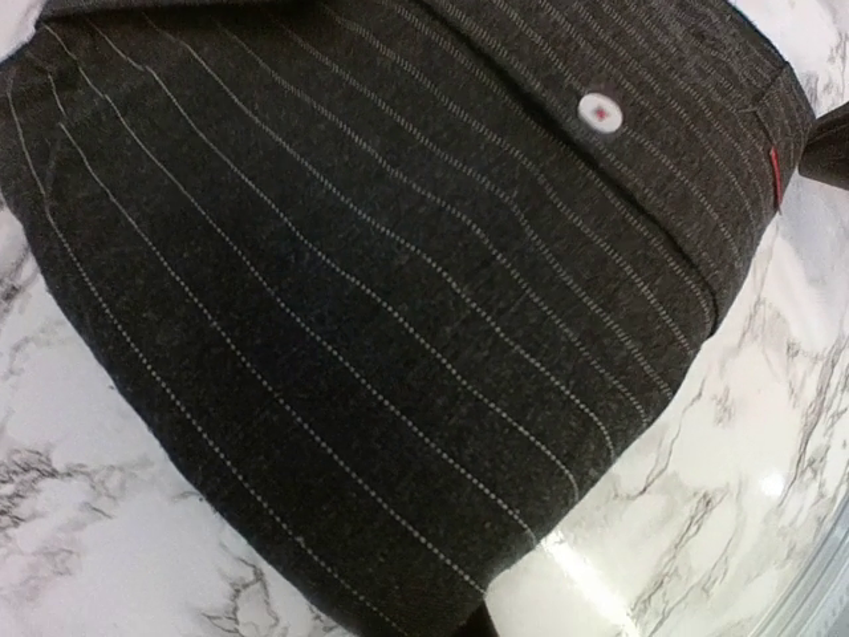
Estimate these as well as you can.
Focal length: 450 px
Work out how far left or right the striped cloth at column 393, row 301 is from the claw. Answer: 0.4 inches to the left.
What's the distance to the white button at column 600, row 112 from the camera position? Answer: Roughly 4.9 inches.
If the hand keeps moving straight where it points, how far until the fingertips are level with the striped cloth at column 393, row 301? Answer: Approx. 1.4 inches.
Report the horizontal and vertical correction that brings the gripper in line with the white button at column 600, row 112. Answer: Go 2.0 inches to the right and 3.8 inches up.
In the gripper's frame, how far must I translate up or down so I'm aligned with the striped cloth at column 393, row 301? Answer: The gripper's vertical error to the striped cloth at column 393, row 301, expressed in its own frame, is 1.9 inches up.
